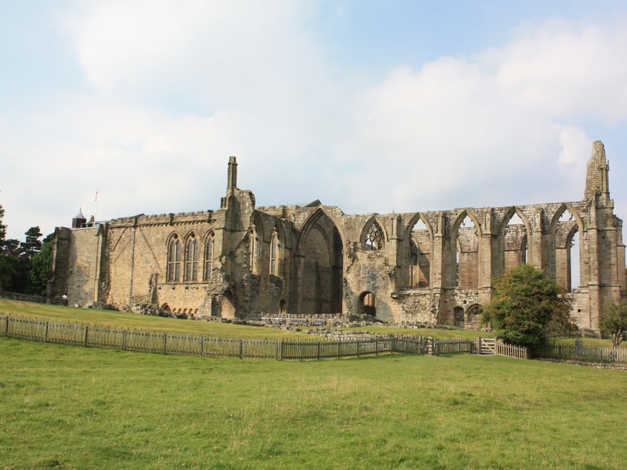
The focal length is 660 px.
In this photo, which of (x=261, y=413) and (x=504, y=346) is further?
(x=504, y=346)

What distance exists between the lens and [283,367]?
23.3m

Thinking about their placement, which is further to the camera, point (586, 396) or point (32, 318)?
point (32, 318)

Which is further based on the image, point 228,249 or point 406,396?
point 228,249

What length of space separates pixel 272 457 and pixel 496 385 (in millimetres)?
11169

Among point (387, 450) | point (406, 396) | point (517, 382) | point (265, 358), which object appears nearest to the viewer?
point (387, 450)

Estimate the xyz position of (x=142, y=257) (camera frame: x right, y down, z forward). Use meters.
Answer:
(-15.97, 2.07, 62.41)

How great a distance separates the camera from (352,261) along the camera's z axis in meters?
57.2

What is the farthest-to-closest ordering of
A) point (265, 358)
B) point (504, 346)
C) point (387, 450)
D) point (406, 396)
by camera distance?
point (504, 346) → point (265, 358) → point (406, 396) → point (387, 450)

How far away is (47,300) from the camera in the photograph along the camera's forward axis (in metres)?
49.3

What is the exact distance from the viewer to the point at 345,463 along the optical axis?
11405mm

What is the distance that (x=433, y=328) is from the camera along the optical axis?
4797cm

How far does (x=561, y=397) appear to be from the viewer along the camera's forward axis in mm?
19192

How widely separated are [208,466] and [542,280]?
1142 inches

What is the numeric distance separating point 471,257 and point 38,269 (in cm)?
4403

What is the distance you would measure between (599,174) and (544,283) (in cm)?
2007

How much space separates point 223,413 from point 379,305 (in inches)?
1651

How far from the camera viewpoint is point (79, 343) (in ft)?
77.6

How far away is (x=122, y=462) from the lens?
10780 millimetres

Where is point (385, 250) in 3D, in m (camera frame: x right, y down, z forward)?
(6.17, 1.31, 57.05)

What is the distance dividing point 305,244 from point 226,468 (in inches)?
2045

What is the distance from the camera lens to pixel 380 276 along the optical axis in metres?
55.8

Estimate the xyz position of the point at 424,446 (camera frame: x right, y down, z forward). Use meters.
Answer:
(2.10, 4.02, 12.55)
